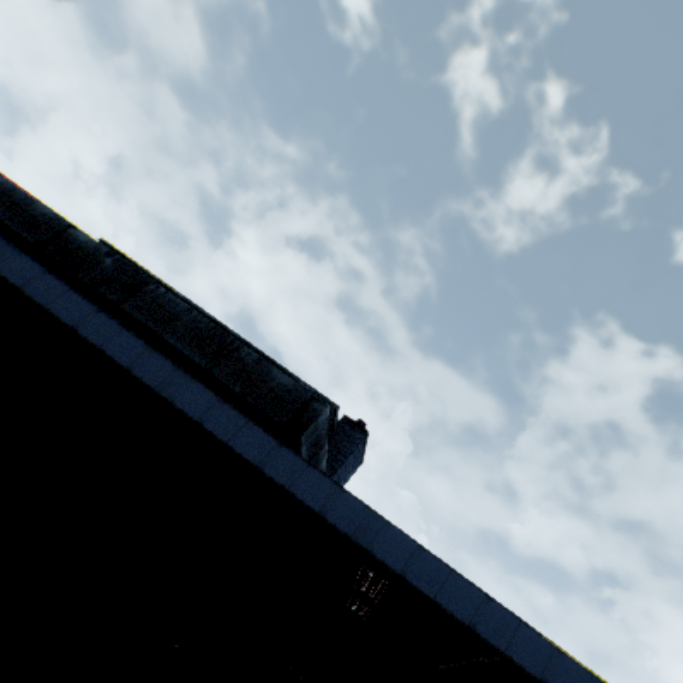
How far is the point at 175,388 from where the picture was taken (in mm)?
6797

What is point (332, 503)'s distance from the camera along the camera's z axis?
6.06 meters

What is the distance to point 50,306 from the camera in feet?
24.2

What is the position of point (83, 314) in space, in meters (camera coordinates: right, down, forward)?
(-3.10, -0.25, 7.31)

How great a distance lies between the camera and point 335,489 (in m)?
6.15

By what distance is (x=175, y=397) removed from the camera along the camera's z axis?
673 centimetres

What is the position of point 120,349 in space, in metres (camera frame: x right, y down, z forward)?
(-2.59, 0.16, 7.07)

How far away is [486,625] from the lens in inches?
211

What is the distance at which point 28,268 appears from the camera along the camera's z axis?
766cm

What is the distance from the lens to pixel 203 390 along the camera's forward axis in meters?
6.79

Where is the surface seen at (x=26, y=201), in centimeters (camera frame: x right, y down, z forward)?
(-503, -217, 1008)

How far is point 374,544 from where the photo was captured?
19.1ft
